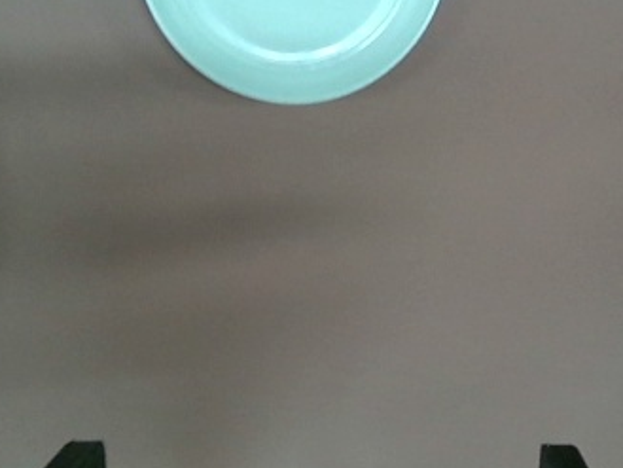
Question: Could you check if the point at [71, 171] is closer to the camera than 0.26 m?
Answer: no

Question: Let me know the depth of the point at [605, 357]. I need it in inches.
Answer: 25.8 in

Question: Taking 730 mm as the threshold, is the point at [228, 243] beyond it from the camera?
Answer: no

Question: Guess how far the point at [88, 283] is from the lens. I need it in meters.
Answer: 0.540 m

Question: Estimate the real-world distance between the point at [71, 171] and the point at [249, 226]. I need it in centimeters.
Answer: 12.8 cm

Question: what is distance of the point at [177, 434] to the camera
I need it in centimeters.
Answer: 60.6 cm

